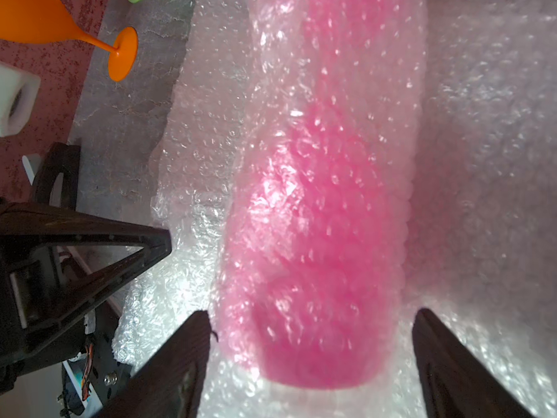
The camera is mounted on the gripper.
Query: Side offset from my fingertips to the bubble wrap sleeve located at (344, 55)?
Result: Right by 0.5 inches.
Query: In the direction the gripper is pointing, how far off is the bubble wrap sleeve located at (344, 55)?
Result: Approx. 1.8 inches.
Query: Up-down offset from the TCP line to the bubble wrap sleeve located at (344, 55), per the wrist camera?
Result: Up by 3.0 inches.
